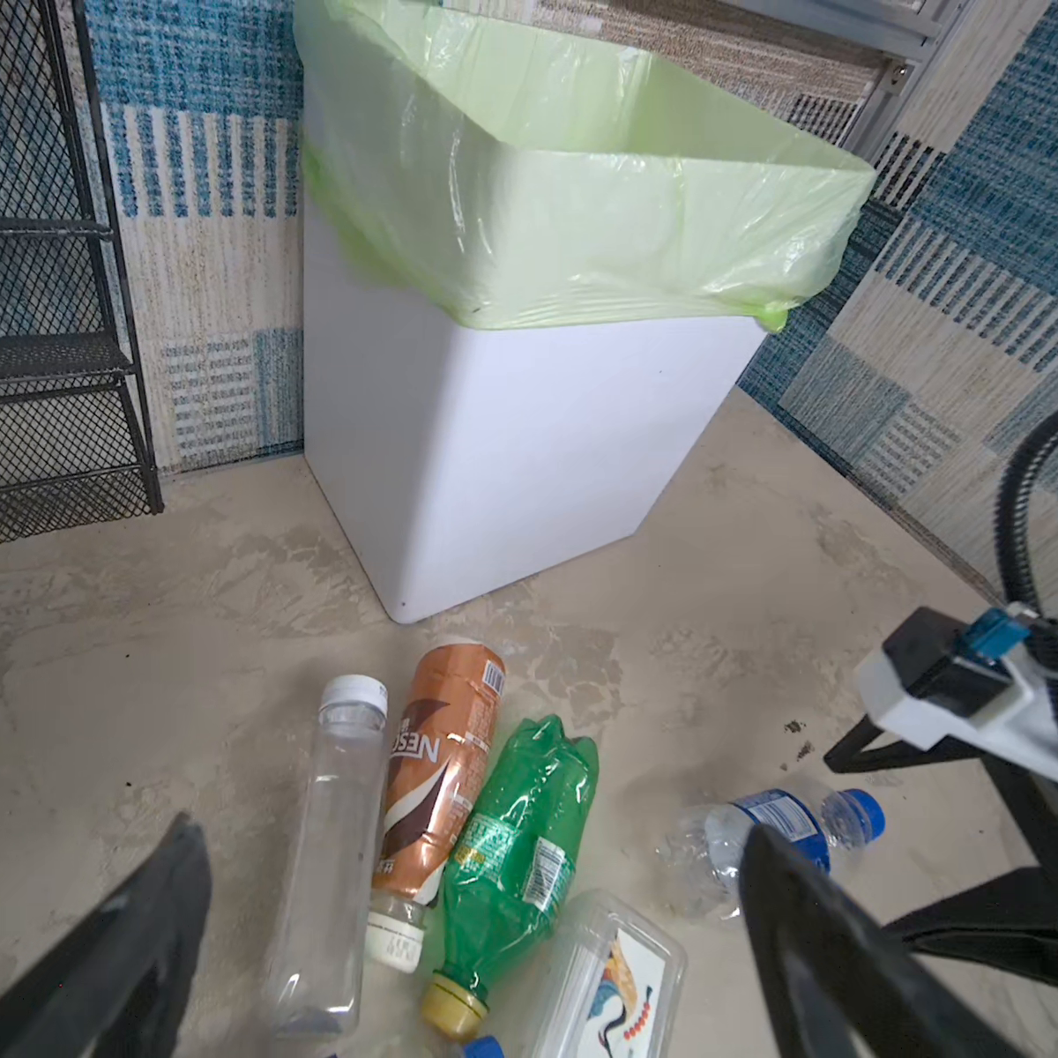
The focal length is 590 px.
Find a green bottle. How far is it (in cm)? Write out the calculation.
Pixel: (516, 853)
Edge pixels: (451, 856), (561, 900)
Apparent span = sqrt((561 - 451)^2 + (900 - 856)^2) = 118 px
Actual span: about 6.2 cm
Depth = focal length * actual span / apparent span = 590 * 6.2 / 118 = 31.0 cm
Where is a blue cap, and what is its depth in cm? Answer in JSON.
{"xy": [862, 799], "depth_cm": 39.3}
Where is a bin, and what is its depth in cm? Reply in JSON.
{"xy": [569, 222], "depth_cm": 25.0}
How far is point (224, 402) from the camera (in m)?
0.50
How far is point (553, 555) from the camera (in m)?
0.50
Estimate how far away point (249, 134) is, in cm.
38.6
